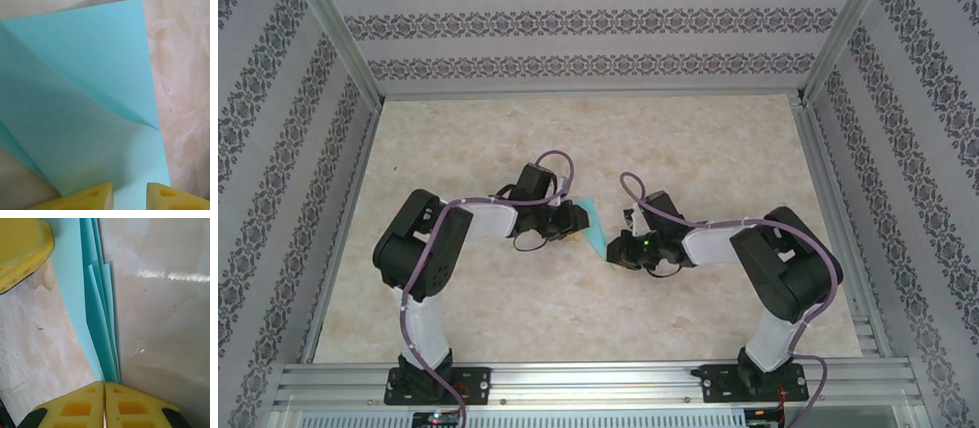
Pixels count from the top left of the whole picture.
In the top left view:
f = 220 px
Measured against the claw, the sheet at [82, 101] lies left.
